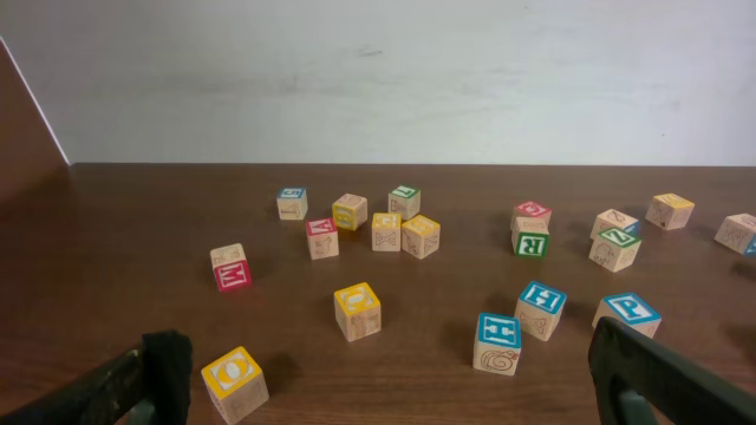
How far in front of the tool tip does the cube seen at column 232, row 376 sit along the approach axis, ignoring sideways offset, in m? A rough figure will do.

0.11 m

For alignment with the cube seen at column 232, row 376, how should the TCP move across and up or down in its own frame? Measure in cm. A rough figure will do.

left: 10 cm; down: 14 cm

